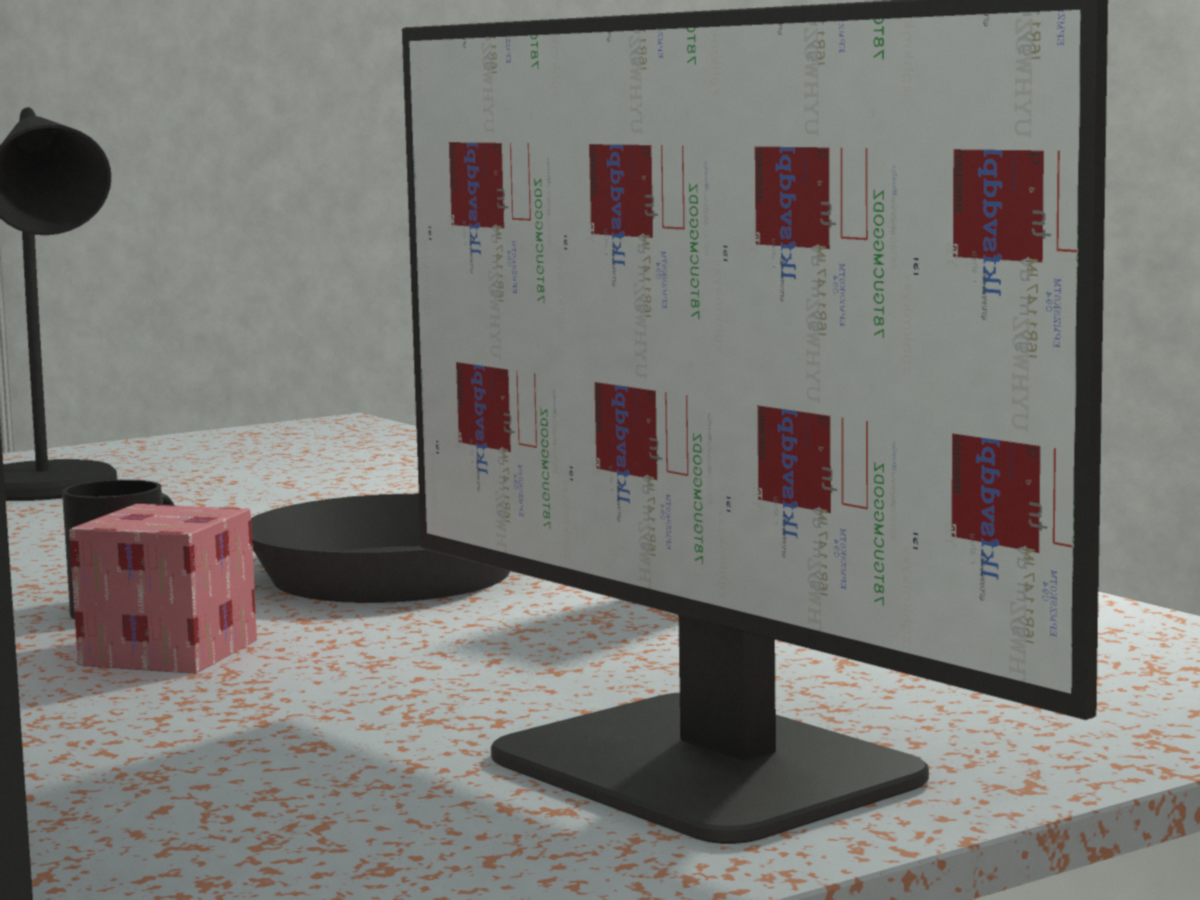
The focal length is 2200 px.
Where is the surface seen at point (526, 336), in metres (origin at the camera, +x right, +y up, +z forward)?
(-0.045, 0.069, 1.344)

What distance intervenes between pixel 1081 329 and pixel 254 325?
408.9cm

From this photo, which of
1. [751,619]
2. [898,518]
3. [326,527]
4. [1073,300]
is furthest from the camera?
[326,527]

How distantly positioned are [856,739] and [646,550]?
0.544ft

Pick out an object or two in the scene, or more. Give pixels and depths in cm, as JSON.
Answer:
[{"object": "pan", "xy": [360, 569], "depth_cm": 167.4}]

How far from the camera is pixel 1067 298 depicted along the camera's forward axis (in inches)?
40.19

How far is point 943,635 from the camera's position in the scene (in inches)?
43.60

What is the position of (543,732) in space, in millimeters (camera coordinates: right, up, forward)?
(-34, -169, 1315)

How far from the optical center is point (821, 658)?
1.505 m

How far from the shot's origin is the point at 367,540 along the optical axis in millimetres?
1878

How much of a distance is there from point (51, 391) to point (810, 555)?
4.283 meters

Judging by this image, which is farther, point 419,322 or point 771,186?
point 419,322

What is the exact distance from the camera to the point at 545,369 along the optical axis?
4.375ft

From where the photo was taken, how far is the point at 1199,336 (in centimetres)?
419.6

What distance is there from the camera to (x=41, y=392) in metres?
2.194

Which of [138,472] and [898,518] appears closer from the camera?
[898,518]

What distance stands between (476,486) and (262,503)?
74.5cm

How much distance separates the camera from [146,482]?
169.6 cm
